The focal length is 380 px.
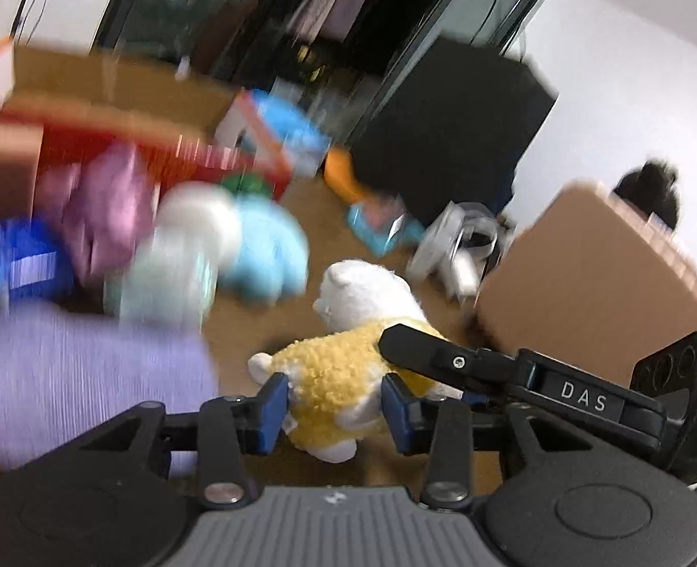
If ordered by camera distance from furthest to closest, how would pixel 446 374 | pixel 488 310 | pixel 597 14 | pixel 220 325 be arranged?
pixel 597 14 → pixel 488 310 → pixel 220 325 → pixel 446 374

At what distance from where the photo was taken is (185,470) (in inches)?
5.29

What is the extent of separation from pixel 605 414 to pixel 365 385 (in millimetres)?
104

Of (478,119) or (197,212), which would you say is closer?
(197,212)

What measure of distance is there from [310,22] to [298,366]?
317.3 centimetres

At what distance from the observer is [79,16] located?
106.0 cm

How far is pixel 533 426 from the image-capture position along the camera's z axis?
88 mm

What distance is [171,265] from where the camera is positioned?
7.01 inches

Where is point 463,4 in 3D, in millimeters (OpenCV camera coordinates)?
(752, -1797, 1917)

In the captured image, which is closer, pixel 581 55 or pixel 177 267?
pixel 177 267

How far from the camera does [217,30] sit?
128.2 cm

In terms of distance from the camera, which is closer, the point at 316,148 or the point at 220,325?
the point at 220,325

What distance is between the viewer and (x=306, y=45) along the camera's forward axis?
2.939 meters

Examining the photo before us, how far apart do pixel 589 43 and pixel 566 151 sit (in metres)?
0.971

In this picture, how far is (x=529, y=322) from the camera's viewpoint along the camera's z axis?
40.6cm

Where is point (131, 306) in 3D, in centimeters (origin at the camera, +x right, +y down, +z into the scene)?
(-11.1, 1.2, 17.3)

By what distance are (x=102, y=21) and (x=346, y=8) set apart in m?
2.017

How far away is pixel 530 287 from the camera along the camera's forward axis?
1.350 feet

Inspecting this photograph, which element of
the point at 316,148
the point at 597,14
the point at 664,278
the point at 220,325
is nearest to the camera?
the point at 220,325

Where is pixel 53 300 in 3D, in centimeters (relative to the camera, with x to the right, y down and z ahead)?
(-16.4, 0.9, 16.7)

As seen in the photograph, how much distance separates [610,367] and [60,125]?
52.2 centimetres

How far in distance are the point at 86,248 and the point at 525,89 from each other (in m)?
0.545

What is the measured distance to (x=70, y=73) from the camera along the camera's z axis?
0.311m
